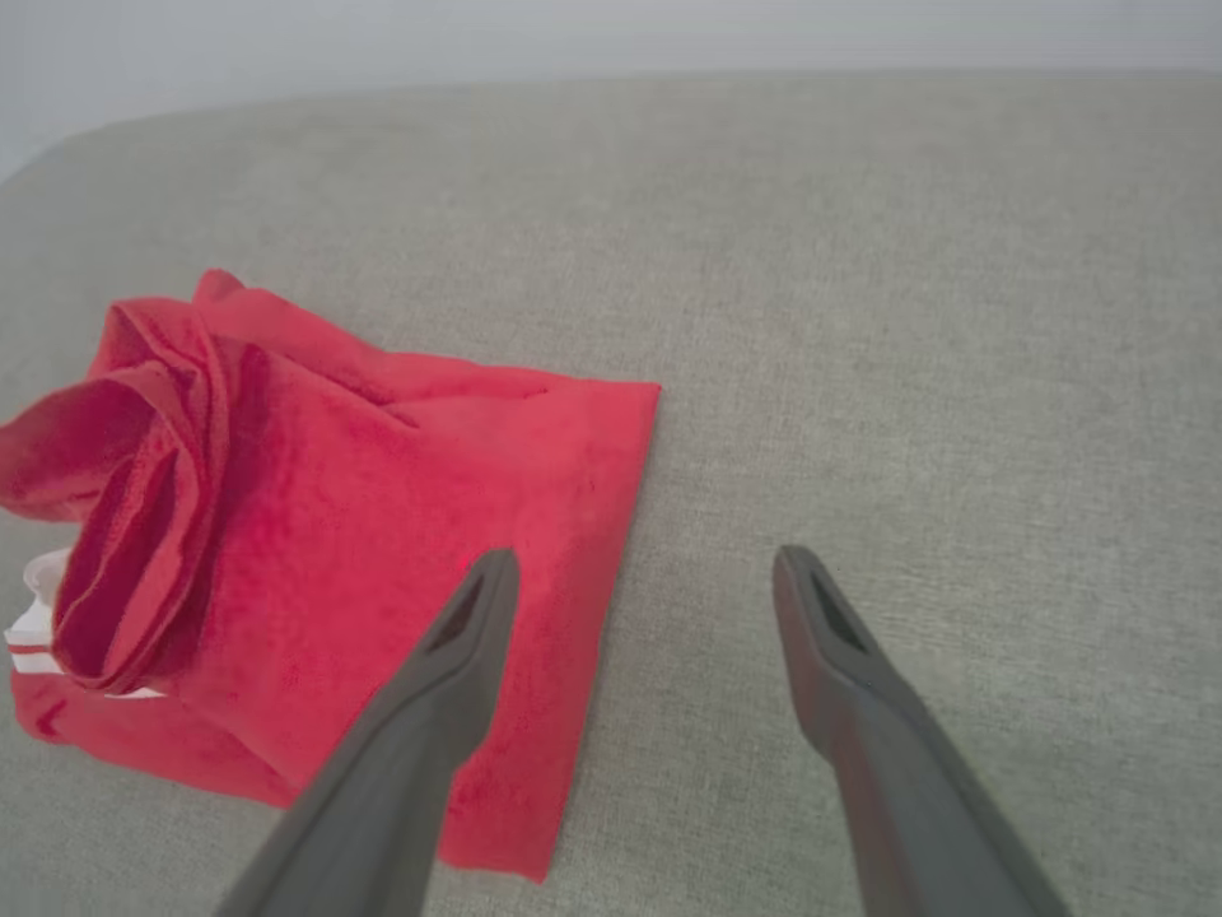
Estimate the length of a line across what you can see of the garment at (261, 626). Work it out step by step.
Physical span ≈ 17.3 cm
Edges: (219, 790), (339, 331)
Span in pixels = sqrt((339 - 219)^2 + (790 - 331)^2) = 474 px
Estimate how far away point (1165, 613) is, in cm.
17.3
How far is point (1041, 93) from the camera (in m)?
0.30
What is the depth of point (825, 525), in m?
0.20
